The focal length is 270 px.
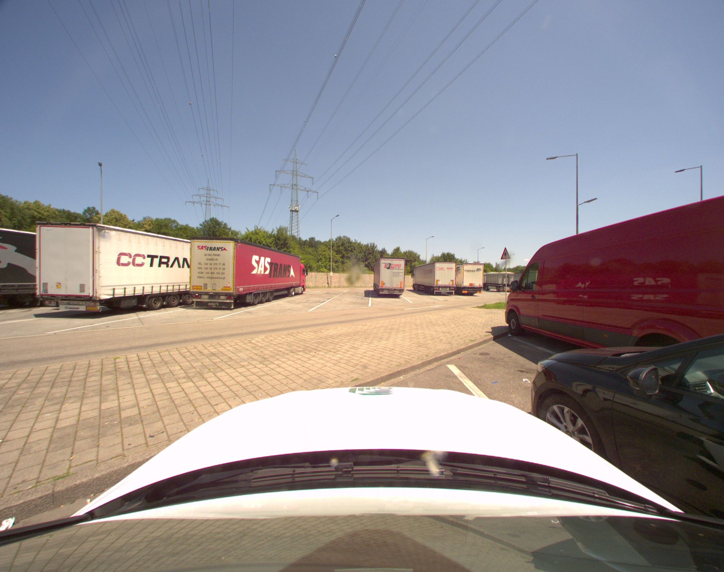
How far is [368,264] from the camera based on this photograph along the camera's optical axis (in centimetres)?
5932

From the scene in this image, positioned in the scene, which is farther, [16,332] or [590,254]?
[16,332]

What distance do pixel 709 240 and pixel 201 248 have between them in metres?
17.8

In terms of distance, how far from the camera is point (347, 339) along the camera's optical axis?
6828mm

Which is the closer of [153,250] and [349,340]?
[349,340]

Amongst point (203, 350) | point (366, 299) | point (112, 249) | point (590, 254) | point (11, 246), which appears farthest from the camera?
point (366, 299)

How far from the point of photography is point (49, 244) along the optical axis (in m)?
11.4

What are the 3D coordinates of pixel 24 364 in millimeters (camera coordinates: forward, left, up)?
(5121, 6484, -1499)

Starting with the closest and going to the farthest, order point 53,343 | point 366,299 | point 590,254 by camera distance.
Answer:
point 590,254, point 53,343, point 366,299

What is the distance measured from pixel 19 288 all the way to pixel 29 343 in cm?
1113

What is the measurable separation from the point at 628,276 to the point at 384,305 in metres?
15.8

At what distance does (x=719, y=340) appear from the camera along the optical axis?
136 cm

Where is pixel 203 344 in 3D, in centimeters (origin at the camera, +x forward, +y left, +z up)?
(605, 366, -133)

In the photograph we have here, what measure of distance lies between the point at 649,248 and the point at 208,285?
17035 mm

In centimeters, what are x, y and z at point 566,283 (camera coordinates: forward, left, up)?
(567, -418, 3)

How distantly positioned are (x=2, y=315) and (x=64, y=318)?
3373 mm

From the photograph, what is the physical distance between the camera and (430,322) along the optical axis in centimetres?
966

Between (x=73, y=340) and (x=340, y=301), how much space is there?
15565mm

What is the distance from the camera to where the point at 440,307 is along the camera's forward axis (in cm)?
1757

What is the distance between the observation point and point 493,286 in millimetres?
47933

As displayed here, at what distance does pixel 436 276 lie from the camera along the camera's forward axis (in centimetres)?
3193

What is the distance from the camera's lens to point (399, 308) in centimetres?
1671

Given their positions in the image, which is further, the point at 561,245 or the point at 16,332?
the point at 16,332
